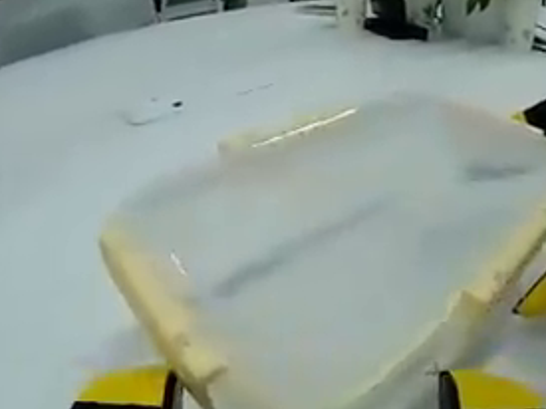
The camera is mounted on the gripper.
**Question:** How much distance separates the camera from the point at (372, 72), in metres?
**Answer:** Depth: 0.493 metres.

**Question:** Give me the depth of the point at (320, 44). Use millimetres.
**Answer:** It's about 625 millimetres away.

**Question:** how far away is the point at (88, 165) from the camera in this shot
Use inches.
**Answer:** Roughly 12.7 inches from the viewpoint.

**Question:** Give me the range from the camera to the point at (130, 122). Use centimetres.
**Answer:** 39.4 centimetres, roughly.

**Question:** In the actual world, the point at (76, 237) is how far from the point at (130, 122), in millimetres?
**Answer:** Roughly 181 millimetres.

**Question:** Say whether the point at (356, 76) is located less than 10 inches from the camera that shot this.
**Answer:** No

